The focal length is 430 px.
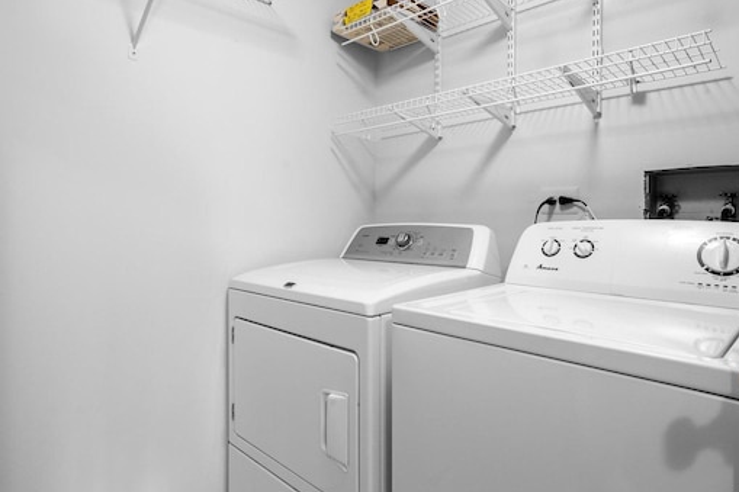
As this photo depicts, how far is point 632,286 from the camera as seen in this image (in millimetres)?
1195

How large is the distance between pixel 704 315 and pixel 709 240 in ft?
0.81

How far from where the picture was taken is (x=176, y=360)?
1546mm

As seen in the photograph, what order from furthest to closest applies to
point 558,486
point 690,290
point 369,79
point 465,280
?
point 369,79 → point 465,280 → point 690,290 → point 558,486

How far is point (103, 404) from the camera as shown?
138 centimetres

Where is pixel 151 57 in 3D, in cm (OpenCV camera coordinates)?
(-76, -66, 143)

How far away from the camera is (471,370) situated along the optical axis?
94 cm

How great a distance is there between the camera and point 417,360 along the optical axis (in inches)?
40.9

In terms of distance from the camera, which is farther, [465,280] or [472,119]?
[472,119]

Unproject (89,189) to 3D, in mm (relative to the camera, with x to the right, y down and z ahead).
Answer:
(-889, -181, 1316)

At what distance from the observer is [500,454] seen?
35.1 inches

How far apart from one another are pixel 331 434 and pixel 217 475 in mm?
755

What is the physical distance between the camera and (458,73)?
6.41 feet

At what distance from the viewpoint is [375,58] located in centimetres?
228

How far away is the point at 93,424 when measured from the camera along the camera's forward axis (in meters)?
1.36

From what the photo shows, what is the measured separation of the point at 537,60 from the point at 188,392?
184cm

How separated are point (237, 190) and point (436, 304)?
984 millimetres

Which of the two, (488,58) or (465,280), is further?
(488,58)

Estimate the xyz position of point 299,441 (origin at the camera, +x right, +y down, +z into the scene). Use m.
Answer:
(-0.21, 0.59, 1.32)

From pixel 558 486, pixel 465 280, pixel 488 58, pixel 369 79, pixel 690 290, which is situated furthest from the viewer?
pixel 369 79

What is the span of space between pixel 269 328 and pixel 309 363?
236mm

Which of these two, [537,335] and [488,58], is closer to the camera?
[537,335]

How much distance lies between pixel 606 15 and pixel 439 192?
0.92 m
